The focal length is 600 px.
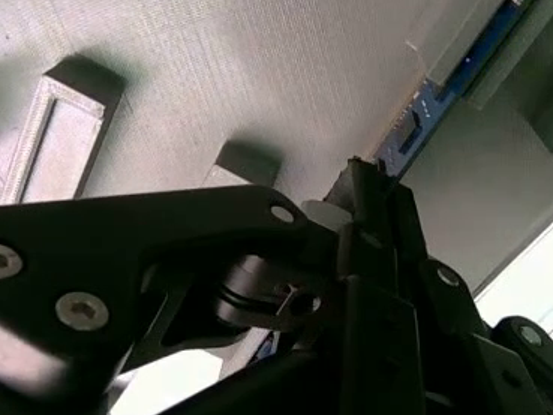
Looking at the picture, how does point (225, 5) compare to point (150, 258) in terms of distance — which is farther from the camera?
point (225, 5)

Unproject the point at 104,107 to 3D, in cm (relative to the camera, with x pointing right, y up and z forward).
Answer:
(-4.3, 2.5, 15.5)

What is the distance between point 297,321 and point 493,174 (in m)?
0.08

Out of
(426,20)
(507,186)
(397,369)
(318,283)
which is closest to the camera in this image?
(397,369)

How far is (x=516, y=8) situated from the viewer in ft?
0.40

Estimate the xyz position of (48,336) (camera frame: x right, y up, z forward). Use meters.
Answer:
(-0.027, -0.015, 0.072)

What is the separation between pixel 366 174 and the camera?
15.4 cm

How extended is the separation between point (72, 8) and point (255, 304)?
0.303 ft

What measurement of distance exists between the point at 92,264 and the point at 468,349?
2.42 inches

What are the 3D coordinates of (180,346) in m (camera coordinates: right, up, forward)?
(-0.017, -0.025, 0.108)

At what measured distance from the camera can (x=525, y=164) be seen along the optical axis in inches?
6.36

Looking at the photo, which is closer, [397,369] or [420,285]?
[397,369]

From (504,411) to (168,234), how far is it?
0.192 feet

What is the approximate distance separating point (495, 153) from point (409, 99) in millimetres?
29

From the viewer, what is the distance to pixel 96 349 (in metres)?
0.07

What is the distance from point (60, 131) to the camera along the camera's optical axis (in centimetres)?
16.1

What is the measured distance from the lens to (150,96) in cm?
16.4

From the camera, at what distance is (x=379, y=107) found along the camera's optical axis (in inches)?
6.24

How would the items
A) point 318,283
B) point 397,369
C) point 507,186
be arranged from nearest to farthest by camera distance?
point 397,369, point 318,283, point 507,186

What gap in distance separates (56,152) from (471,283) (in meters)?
0.13

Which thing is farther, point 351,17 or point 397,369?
point 351,17

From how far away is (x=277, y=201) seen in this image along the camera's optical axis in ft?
0.40

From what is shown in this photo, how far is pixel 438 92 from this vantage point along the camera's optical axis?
0.15 meters
